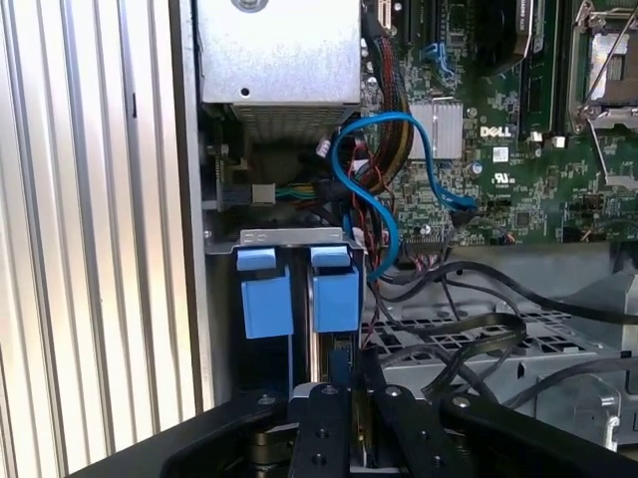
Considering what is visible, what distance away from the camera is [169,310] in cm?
31.8

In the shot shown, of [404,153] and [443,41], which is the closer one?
[404,153]

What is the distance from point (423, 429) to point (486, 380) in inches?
7.73

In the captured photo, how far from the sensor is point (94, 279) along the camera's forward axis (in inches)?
12.07

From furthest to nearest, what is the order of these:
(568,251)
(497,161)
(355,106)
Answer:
(568,251), (497,161), (355,106)

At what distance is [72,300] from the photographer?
30.6 centimetres

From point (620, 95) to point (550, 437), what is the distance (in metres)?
0.351

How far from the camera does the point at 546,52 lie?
289 mm

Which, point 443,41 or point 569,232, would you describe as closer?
point 443,41

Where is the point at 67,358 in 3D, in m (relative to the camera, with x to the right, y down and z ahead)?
(-0.200, 0.091, 0.311)

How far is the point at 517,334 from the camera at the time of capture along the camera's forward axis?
0.911ft

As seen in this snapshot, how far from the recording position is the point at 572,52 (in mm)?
311

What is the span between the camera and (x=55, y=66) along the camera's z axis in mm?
283

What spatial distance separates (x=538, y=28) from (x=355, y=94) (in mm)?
225

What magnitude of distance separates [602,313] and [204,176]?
0.275 m

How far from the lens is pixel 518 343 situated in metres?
0.273

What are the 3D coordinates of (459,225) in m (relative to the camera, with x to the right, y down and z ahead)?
(0.114, -0.015, 0.318)
